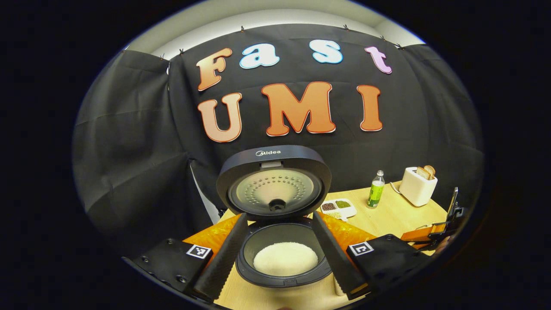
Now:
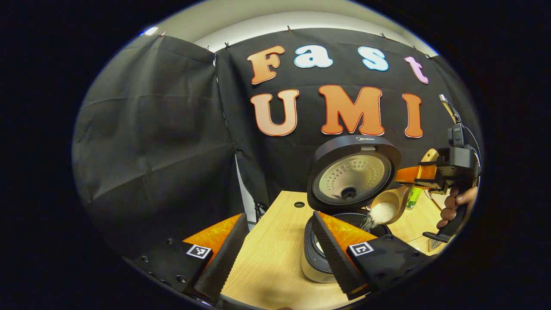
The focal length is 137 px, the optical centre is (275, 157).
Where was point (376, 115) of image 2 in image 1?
[325, 111]
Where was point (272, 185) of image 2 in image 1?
hidden
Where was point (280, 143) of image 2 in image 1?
[228, 149]
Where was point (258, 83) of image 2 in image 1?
[204, 89]
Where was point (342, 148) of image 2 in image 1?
[239, 166]
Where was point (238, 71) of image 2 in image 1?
[188, 78]
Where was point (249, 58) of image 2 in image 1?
[197, 64]
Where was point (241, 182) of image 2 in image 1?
[200, 190]
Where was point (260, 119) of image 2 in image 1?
[208, 126]
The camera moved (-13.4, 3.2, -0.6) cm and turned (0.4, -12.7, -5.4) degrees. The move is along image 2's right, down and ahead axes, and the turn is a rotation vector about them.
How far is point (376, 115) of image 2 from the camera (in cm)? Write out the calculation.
Match in image 1: (325, 111)
Lens distortion: too large to triangulate
Depth ≈ 56.8 cm
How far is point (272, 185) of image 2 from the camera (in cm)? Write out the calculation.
Match in image 1: hidden, so can't triangulate
Depth ≈ 108.0 cm
